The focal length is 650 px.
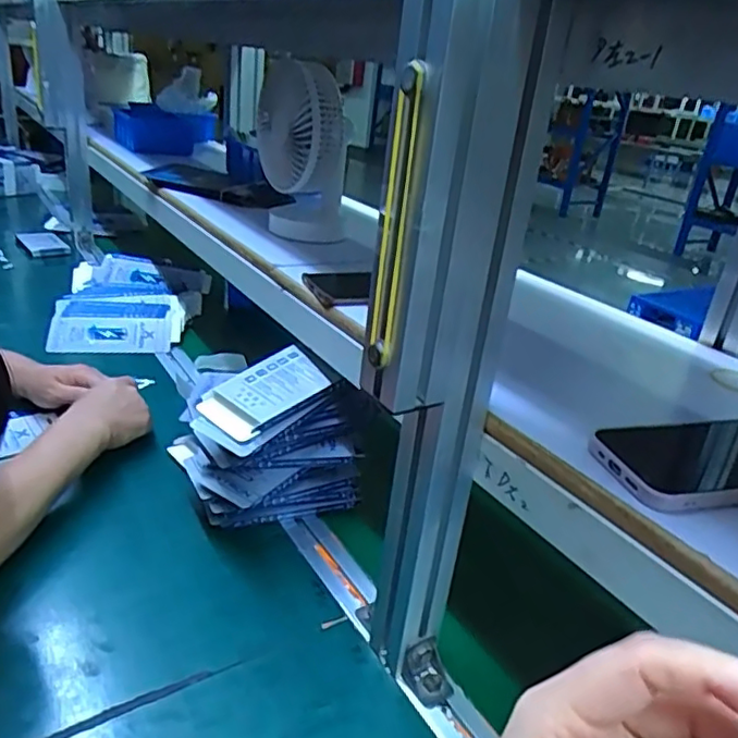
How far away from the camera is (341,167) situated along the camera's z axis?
782 millimetres

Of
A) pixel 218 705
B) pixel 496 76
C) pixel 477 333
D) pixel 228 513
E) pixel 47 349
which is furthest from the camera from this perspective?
pixel 47 349

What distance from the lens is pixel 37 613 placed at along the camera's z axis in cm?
53.6

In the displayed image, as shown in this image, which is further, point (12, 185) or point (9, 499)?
point (12, 185)

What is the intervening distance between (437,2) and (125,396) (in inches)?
22.78

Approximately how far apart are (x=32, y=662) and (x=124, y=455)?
0.279m

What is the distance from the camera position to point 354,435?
66.8 centimetres

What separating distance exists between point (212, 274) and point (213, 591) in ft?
2.281

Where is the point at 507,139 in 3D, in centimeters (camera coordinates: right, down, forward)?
(7.6, -12.5, 35.2)

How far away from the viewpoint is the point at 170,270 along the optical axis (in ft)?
3.834

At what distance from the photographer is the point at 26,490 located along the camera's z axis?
1.843 ft

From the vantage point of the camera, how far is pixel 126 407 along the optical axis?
732 millimetres

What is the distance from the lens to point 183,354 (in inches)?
38.99

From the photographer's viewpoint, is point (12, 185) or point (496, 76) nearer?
point (496, 76)

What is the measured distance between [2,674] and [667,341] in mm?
628

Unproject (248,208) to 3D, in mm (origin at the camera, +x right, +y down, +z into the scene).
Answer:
(-175, -234, 941)

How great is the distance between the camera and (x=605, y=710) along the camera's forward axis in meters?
0.196

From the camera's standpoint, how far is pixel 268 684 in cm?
49.8

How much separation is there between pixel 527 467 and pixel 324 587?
0.261 metres

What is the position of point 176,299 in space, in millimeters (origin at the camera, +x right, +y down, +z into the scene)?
(-320, -115, 1075)

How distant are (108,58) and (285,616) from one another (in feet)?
7.447

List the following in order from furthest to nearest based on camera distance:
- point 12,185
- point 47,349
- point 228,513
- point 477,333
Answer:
point 12,185 → point 47,349 → point 228,513 → point 477,333

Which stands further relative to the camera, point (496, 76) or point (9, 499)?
point (9, 499)
